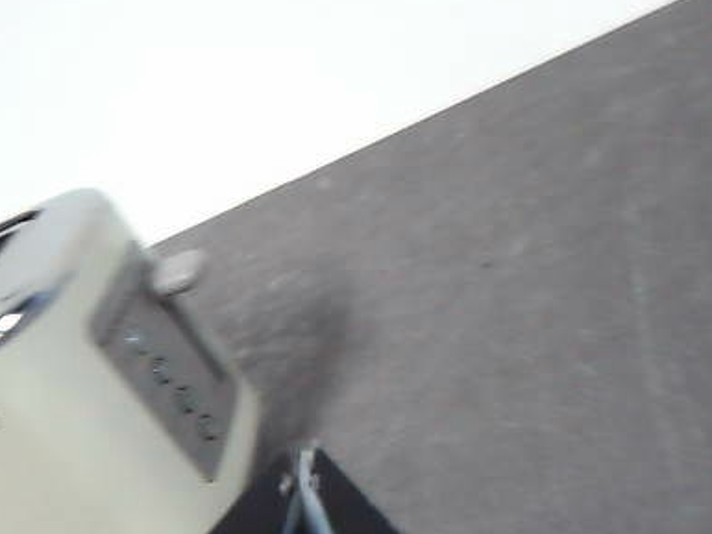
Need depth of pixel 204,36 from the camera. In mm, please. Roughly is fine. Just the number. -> 754
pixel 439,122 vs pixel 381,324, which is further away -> pixel 439,122
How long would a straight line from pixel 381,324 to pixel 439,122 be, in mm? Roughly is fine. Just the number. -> 285
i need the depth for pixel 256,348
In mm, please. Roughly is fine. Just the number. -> 599
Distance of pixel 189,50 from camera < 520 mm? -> No
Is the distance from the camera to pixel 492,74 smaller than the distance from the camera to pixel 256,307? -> No
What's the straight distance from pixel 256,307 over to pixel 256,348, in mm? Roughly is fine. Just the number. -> 57
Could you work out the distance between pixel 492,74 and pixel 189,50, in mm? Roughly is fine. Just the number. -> 274
